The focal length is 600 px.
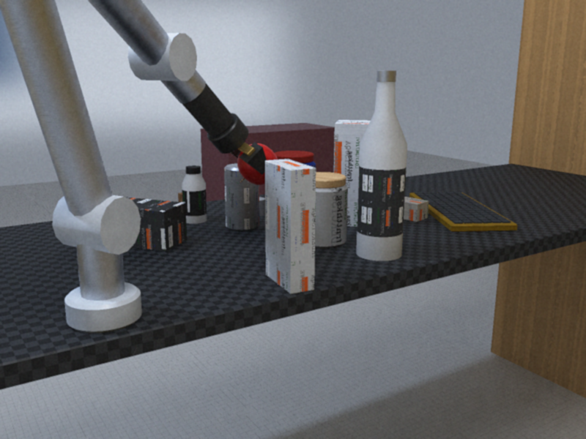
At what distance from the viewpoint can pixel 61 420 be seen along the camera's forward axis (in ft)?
5.628

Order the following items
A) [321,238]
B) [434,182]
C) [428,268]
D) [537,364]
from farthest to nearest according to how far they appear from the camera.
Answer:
[537,364], [434,182], [321,238], [428,268]

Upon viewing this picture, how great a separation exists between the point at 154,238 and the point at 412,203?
0.522 metres

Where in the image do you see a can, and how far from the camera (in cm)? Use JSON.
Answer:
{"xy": [240, 201], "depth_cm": 112.5}

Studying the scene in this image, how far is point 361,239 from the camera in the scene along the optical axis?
0.985 metres

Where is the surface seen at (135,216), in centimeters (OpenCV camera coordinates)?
(-19.0, -0.4, 72.2)

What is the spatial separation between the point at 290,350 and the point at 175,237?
120.3cm

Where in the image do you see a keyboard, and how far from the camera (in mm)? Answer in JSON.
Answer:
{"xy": [464, 213], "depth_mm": 1222}

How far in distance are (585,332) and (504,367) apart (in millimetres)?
317

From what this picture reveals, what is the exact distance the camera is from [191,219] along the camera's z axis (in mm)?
1197

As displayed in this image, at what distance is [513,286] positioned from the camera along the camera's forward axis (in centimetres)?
201.6

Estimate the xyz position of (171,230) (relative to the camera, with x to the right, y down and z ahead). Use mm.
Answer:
(-209, 19, 1026)

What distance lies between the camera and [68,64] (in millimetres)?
618

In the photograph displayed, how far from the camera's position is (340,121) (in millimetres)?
1182

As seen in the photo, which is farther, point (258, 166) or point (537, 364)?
point (537, 364)

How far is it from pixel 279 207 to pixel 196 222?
40.4 cm

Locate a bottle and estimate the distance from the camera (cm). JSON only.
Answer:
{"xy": [194, 195], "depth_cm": 118.5}

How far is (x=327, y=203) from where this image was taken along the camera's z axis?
39.83 inches

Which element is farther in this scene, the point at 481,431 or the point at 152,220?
the point at 481,431

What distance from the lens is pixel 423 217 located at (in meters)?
1.234
